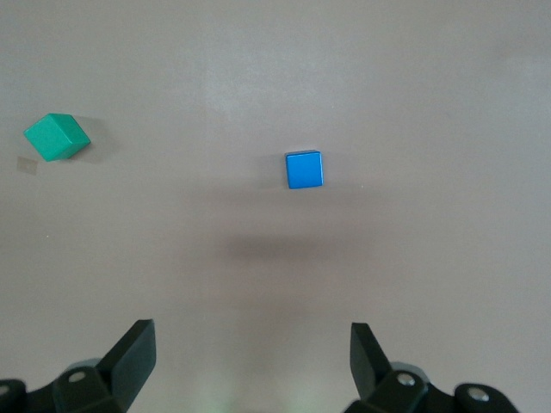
from the fingertips, is the block at x=56, y=135 under 80 centimeters away
Answer yes or no. -> yes
